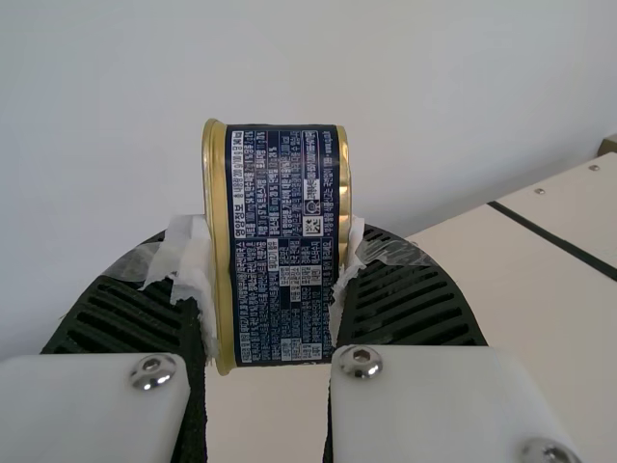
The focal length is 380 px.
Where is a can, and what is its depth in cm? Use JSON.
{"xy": [277, 180], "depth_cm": 11.5}
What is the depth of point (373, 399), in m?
0.06
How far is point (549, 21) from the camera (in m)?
0.49
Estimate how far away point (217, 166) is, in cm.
11.3
